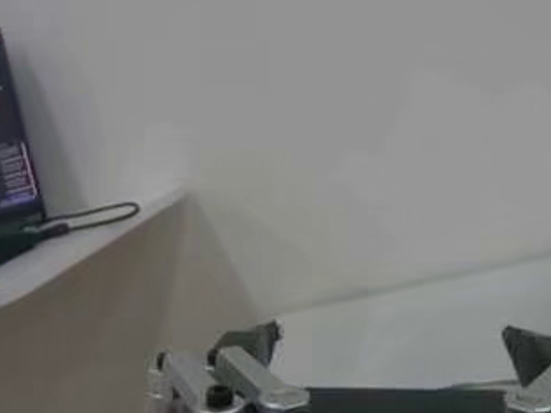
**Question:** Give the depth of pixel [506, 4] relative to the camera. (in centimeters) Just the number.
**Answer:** 62.1

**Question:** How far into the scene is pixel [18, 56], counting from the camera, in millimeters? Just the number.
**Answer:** 810

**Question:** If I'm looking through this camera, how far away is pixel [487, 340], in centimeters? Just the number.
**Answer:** 54.6

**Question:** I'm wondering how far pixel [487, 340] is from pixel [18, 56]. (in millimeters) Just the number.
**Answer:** 687

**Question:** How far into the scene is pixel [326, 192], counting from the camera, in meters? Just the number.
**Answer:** 0.737

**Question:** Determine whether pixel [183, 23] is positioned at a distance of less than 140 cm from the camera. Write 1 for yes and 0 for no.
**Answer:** 1

